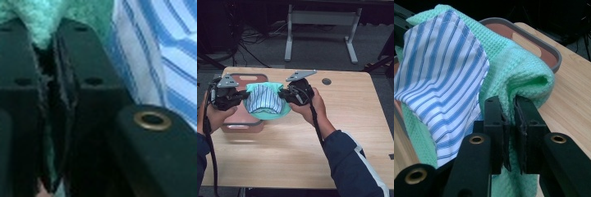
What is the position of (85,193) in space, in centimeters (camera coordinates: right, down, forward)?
(-0.3, 2.0, 9.3)

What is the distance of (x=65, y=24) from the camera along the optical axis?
0.109 meters

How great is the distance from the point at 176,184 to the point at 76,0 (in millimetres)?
63

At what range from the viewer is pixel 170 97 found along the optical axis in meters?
0.126

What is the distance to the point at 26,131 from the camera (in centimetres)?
8.4

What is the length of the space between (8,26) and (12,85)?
3.0cm

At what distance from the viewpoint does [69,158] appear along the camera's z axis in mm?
89

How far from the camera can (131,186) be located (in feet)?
0.262

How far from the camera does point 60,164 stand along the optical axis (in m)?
0.092

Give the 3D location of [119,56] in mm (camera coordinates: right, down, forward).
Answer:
(5, -11, 114)

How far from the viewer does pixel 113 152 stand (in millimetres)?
83

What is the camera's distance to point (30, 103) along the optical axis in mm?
83

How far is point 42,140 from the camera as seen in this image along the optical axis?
93 millimetres

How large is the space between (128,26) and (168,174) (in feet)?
0.183

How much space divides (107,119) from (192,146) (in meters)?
0.018

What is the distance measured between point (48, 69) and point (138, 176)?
0.041 m

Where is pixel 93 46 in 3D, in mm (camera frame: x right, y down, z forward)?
(-1, -12, 99)
